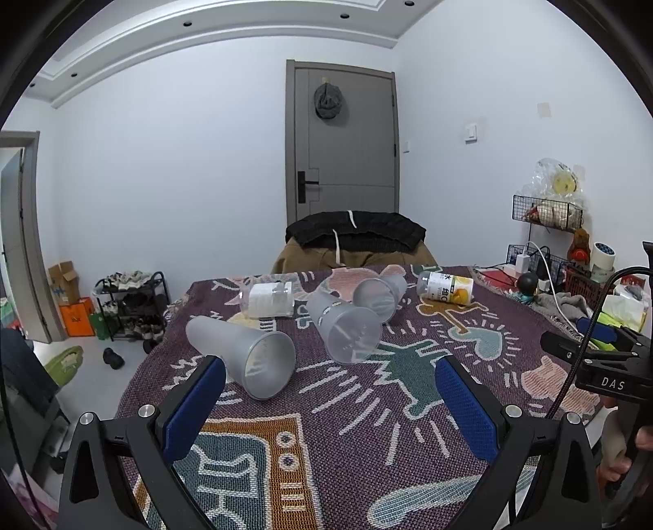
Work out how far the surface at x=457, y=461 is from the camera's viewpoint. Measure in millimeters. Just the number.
177
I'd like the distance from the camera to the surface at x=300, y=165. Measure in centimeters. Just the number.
162.3
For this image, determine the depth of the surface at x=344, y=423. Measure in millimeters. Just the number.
244
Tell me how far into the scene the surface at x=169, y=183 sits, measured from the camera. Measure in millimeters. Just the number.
1437
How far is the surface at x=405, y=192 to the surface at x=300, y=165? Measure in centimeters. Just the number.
79.9
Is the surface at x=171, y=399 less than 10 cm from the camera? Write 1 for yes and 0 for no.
1
